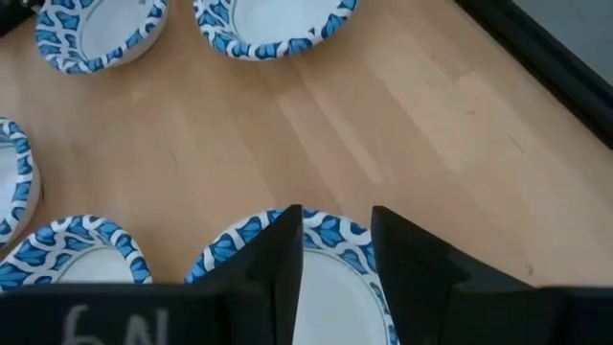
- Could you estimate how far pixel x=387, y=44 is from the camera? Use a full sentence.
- From the look of it, pixel x=387, y=44 is 0.294 meters from the camera.
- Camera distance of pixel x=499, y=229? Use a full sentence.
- The camera sees pixel x=499, y=229 at a depth of 0.231 meters.
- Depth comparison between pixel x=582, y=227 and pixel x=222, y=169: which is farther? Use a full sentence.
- Comparing how far pixel x=582, y=227 and pixel x=222, y=169 are from the camera, the farther is pixel x=222, y=169.
